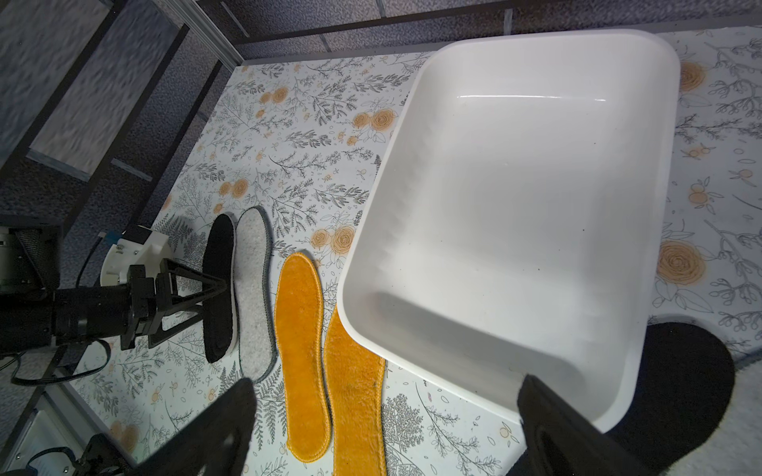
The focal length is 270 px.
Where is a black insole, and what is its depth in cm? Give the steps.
Pixel: (219, 256)
Edge pixels: (216, 361), (219, 215)
Size in pixels = √((219 − 216)² + (361 − 215)²) = 146 px
True size ≈ 23.2 cm
Distance from the camera = focal length × true size ÷ size in pixels = 270 × 23.2 ÷ 146 = 42.9 cm
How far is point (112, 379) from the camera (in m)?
0.45
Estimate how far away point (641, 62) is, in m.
0.25
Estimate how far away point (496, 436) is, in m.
0.25
